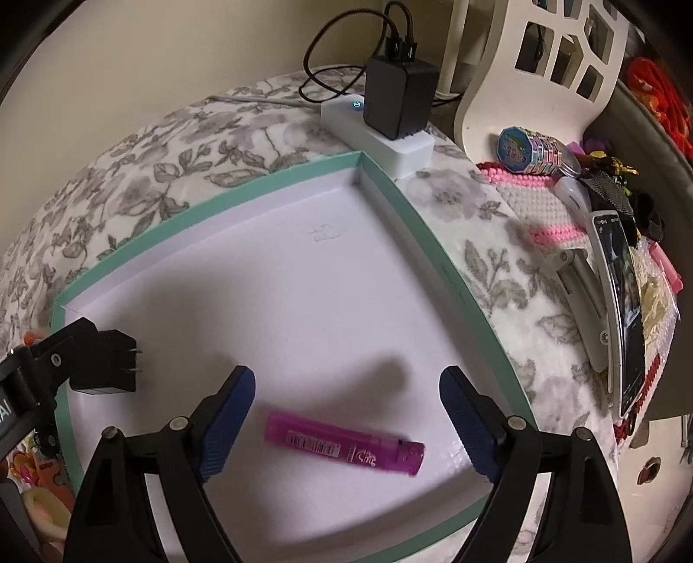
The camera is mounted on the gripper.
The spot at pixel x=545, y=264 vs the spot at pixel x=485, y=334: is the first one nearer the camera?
no

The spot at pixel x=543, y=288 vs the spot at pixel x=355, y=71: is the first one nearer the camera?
yes

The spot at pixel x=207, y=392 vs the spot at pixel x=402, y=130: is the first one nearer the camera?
yes

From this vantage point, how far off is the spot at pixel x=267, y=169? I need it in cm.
20.6

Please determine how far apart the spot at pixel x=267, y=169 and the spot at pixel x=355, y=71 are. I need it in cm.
28.8

